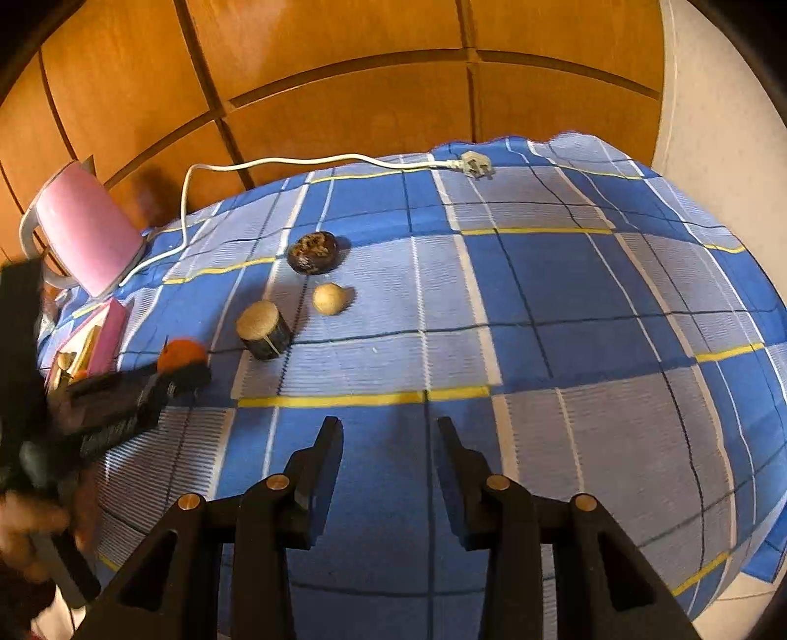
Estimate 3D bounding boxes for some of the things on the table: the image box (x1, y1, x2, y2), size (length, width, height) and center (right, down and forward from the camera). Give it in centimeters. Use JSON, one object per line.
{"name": "small beige ball", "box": [312, 283, 348, 315], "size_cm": [2.2, 1.6, 1.6], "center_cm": [-4.5, -1.4, 21.6]}

